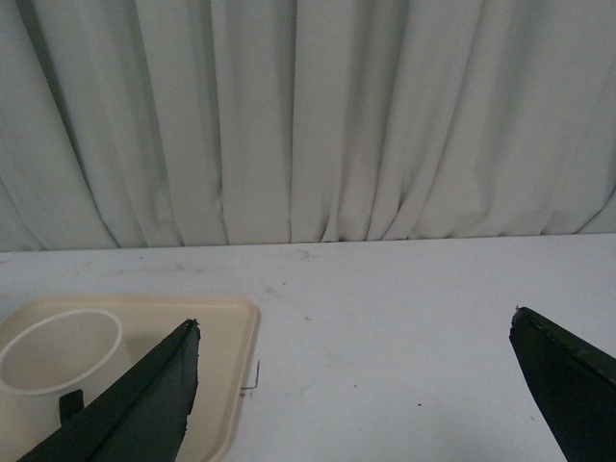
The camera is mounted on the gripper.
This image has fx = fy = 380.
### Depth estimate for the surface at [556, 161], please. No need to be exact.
21 in.

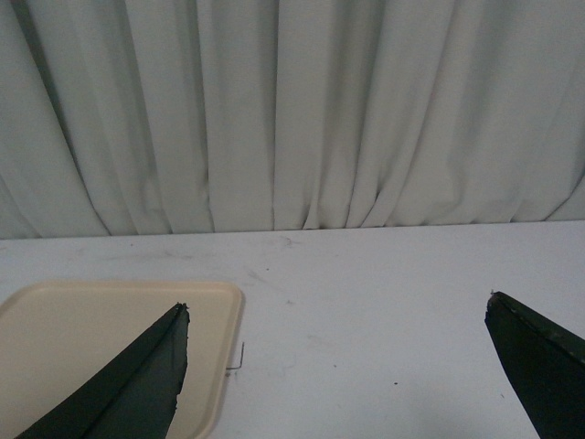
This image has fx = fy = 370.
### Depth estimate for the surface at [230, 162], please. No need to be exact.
20 in.

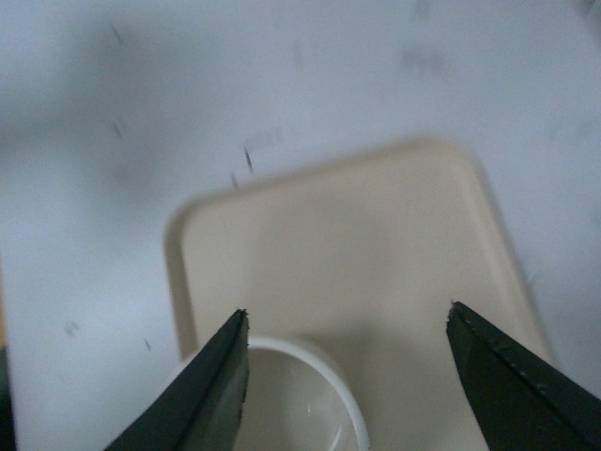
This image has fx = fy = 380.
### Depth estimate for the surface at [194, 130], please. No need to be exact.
13 in.

